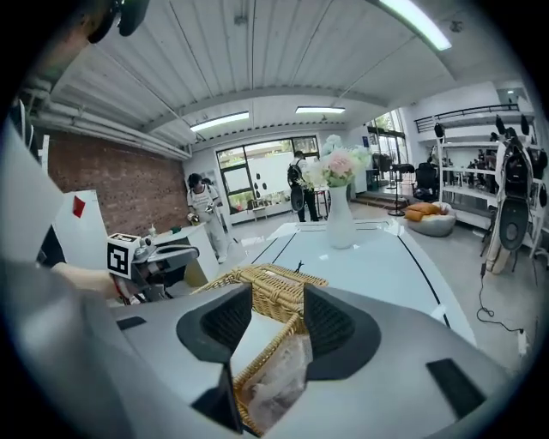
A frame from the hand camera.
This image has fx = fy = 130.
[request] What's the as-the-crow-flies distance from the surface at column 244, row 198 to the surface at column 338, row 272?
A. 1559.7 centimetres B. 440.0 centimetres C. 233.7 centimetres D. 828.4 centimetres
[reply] B. 440.0 centimetres
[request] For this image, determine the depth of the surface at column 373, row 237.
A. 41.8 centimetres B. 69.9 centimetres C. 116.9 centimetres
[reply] A. 41.8 centimetres
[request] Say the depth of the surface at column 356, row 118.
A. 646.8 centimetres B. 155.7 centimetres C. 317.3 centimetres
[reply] C. 317.3 centimetres
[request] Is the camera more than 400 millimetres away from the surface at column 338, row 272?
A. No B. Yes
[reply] A. No
